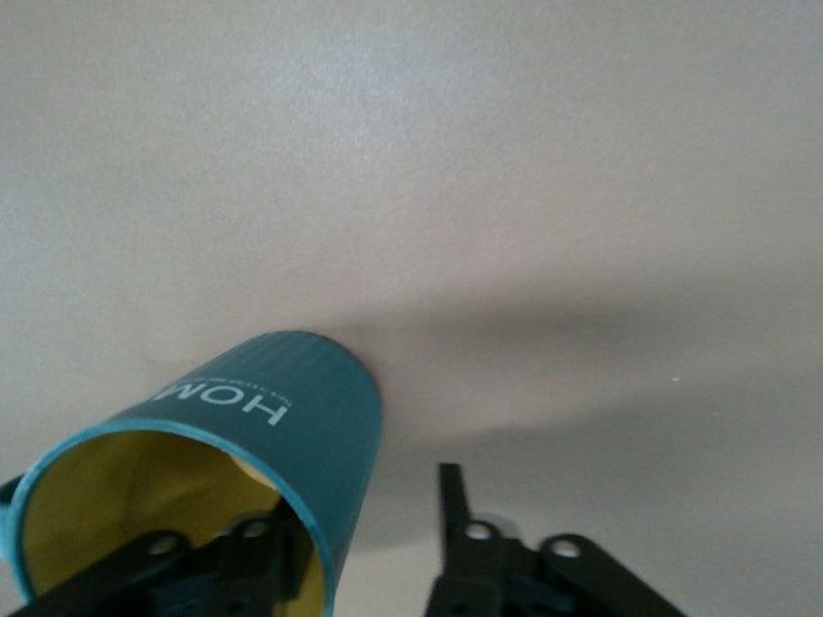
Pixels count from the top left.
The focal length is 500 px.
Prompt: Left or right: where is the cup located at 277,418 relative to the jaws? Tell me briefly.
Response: The answer is left.

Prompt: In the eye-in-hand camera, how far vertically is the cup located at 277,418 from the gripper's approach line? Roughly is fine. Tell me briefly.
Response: Approximately 34 mm up.

